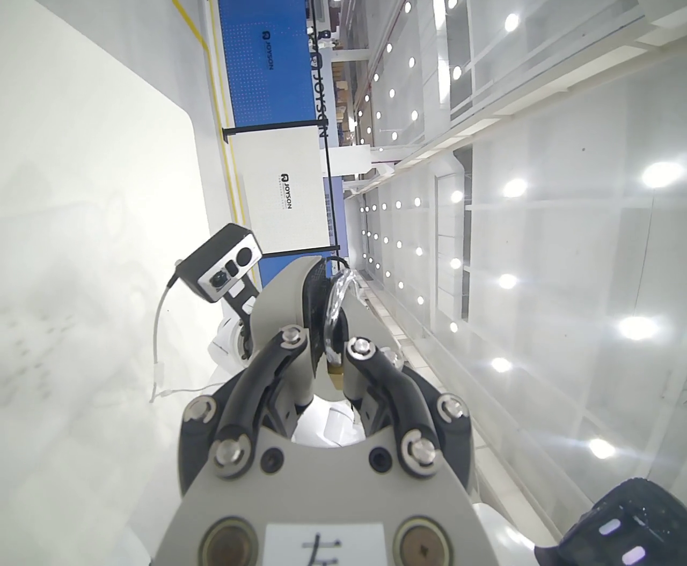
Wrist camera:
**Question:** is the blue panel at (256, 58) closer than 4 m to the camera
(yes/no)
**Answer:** yes

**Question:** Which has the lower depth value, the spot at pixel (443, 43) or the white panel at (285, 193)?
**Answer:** the white panel at (285, 193)

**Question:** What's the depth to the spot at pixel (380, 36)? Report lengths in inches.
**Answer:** 238.1 in

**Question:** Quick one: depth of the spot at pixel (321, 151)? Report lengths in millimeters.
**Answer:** 3155 mm

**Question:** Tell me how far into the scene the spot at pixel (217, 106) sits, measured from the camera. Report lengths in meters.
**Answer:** 2.743 m

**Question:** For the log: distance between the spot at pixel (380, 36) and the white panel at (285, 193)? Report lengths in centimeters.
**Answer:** 607.0 cm

